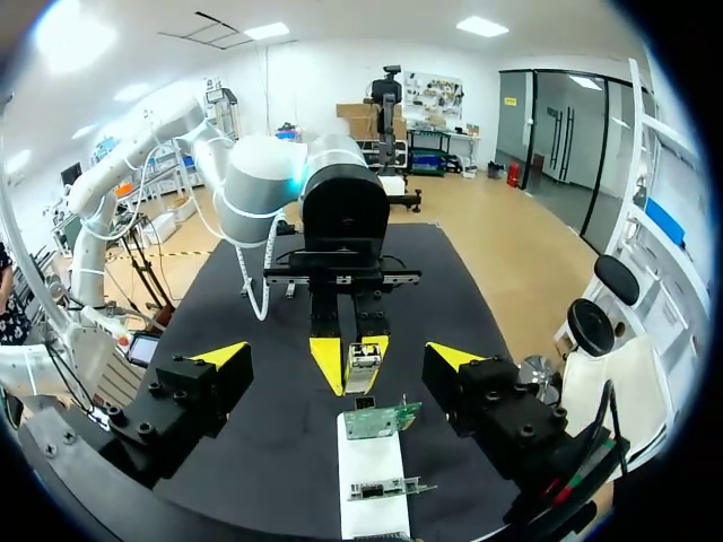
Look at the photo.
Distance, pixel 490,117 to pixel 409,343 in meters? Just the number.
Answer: 4.59
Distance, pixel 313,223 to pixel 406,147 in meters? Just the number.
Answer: 3.19
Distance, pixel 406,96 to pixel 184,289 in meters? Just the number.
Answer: 3.84
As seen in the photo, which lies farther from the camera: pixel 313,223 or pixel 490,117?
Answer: pixel 490,117
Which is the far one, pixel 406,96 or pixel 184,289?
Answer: pixel 406,96
